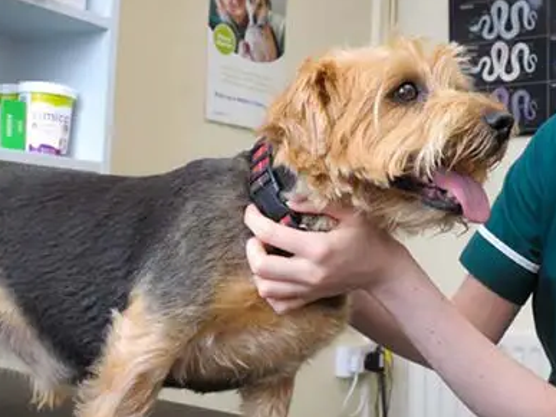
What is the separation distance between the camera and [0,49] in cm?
172

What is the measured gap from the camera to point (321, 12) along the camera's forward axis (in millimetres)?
2740

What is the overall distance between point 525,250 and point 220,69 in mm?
1284

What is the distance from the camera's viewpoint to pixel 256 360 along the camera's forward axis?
0.94 meters

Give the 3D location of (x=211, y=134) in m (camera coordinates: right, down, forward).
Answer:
(-0.19, -0.21, 2.31)

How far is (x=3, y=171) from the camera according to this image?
113 cm

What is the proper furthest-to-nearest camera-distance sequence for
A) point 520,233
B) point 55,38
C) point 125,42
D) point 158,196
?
point 125,42 > point 55,38 > point 520,233 > point 158,196

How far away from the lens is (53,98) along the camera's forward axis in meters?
1.53

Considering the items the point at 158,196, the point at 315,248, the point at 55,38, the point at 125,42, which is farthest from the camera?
the point at 125,42

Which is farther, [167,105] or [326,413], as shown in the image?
[326,413]

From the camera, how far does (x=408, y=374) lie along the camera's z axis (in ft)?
9.12

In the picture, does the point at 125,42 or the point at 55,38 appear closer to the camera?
the point at 55,38

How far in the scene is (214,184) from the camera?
0.98 m

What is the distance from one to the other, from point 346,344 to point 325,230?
6.23ft

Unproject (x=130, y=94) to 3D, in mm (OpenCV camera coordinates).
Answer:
(-370, -290, 2060)

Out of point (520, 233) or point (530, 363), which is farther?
point (530, 363)

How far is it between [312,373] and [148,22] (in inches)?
49.5

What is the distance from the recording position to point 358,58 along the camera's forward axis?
974 millimetres

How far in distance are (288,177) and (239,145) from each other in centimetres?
149

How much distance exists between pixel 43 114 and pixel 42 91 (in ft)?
0.14

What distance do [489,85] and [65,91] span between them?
1.67 m

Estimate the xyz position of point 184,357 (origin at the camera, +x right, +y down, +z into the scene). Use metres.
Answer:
(-0.10, 0.17, 0.92)

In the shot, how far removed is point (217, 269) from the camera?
90 centimetres
